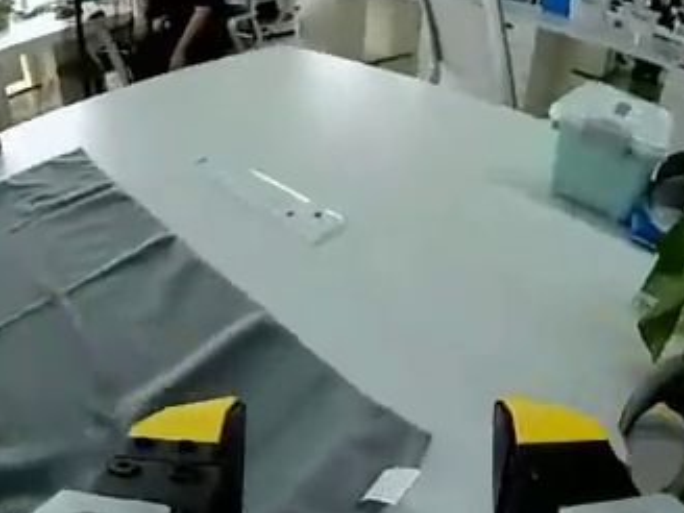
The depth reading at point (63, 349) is 34.6 centimeters.
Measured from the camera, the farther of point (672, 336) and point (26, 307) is point (26, 307).
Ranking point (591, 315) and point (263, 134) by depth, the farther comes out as point (263, 134).
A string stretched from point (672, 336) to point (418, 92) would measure 73.3 centimeters.
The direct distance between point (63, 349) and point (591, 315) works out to 52.0 centimeters.
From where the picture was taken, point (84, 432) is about 28.8 centimeters away.
